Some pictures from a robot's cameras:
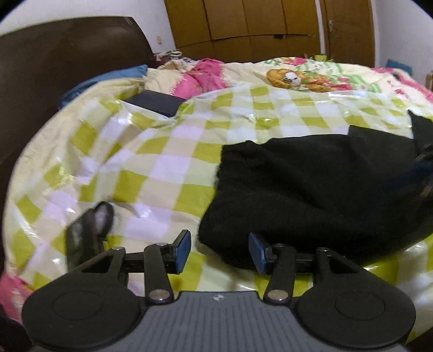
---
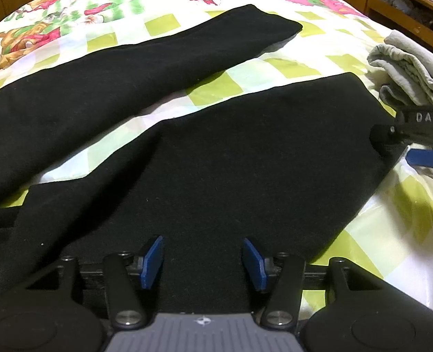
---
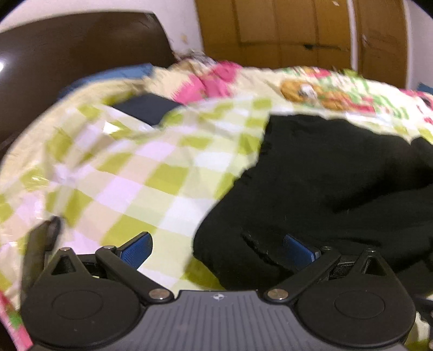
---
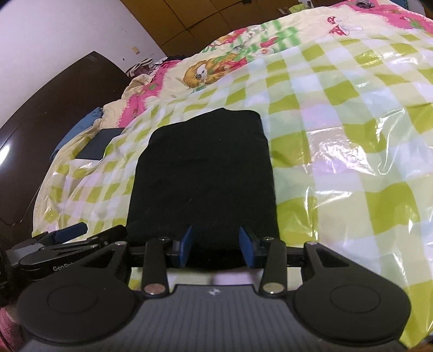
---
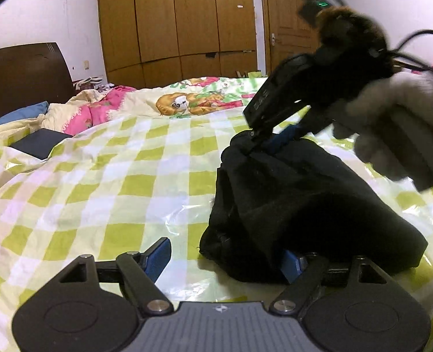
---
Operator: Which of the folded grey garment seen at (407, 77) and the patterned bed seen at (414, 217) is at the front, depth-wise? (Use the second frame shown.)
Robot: The patterned bed is in front.
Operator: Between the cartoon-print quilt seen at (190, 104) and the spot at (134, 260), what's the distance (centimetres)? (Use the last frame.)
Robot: I'd say 72.7cm.
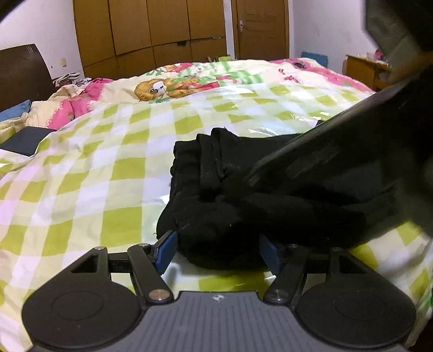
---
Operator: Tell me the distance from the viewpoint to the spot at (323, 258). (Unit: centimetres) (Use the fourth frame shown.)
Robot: Roughly 7.4cm.
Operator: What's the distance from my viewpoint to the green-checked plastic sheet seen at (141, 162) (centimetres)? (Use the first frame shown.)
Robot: 31.8cm.
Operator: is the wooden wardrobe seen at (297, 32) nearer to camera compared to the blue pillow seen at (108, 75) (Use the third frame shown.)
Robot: no
